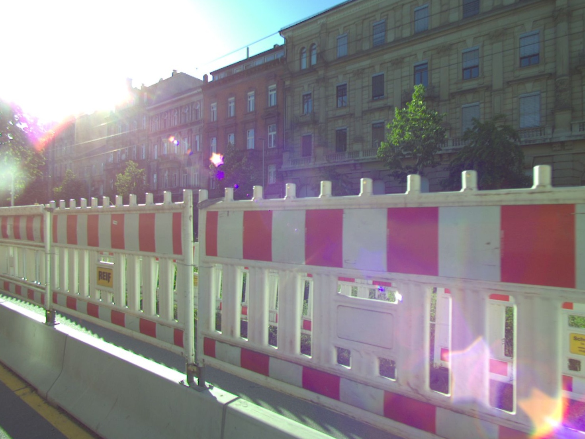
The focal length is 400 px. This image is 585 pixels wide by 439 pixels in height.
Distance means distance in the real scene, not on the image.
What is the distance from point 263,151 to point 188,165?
12344mm

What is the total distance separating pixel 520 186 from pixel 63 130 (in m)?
74.0

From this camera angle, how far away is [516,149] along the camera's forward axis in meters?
20.5

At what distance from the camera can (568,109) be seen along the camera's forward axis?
2303 cm

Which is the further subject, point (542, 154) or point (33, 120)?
point (542, 154)

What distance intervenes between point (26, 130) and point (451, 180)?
20.1 m

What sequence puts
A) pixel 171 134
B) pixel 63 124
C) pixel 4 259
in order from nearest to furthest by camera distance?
pixel 4 259, pixel 171 134, pixel 63 124

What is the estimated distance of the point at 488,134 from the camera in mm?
22201

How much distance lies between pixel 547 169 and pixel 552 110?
3332 millimetres

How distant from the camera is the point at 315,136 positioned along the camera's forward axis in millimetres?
34884

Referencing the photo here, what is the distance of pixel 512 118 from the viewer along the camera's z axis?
83.0ft

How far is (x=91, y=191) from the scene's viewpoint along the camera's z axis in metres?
53.6

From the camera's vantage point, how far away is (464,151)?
73.8 feet

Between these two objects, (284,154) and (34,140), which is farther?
(284,154)

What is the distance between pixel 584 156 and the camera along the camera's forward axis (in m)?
23.0

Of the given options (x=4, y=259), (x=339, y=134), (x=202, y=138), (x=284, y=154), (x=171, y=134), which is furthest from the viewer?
(x=171, y=134)

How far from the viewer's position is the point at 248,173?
20.4 m

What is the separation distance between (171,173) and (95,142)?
32679 millimetres

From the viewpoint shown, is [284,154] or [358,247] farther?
[284,154]

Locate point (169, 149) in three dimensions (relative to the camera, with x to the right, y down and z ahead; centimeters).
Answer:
(-1555, -860, 4914)

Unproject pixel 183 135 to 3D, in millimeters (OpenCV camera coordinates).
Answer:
(-13191, -9800, 47113)

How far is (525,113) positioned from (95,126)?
6821 centimetres

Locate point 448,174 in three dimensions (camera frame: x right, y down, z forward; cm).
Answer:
(1053, -296, 2742)
